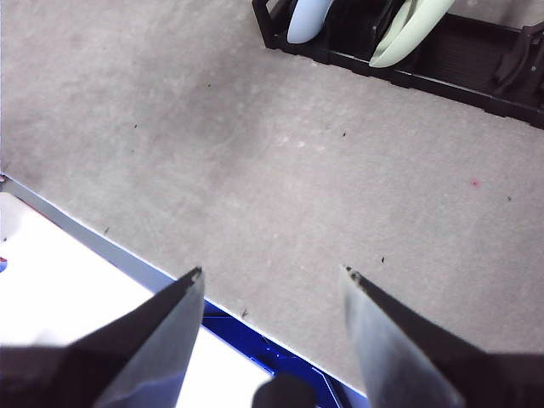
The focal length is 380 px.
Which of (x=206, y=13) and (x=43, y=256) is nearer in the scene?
(x=43, y=256)

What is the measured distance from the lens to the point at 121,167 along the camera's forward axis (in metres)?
0.54

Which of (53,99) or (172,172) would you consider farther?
(53,99)

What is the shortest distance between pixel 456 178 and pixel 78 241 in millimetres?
474

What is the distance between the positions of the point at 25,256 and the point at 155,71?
0.32 meters

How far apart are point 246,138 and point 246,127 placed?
0.02 meters

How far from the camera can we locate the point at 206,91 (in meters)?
0.56

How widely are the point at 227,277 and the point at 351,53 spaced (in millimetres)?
332

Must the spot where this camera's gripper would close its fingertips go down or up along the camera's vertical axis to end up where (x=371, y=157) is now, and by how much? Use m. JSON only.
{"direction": "up", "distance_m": 0.085}

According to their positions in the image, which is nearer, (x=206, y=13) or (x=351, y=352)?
(x=351, y=352)

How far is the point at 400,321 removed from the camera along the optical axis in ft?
0.31

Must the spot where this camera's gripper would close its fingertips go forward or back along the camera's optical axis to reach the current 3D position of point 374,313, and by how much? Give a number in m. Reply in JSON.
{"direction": "back", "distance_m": 0.021}

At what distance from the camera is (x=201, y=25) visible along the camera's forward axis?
1.994ft

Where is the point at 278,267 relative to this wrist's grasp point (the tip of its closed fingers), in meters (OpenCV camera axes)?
(-0.002, 0.044, 0.315)

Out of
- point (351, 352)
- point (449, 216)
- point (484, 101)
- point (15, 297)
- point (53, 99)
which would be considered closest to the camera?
point (351, 352)

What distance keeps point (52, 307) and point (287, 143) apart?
1.174 ft

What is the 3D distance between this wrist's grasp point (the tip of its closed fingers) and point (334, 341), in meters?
0.30

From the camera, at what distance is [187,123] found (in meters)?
0.54

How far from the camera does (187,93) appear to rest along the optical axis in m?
0.56

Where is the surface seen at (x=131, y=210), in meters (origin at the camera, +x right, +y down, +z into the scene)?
(-0.194, 0.010, 0.506)

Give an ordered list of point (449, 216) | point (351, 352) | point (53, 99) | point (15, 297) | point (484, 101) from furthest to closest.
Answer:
point (53, 99) → point (15, 297) → point (484, 101) → point (449, 216) → point (351, 352)

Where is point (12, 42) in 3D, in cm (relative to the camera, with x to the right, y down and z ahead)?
(-48.2, -29.1, 69.1)

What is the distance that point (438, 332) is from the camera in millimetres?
90

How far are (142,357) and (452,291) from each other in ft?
1.24

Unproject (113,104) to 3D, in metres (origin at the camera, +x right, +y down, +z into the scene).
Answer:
(-0.250, -0.149, 0.582)

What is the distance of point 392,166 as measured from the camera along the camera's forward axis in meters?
0.46

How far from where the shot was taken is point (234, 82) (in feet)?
1.81
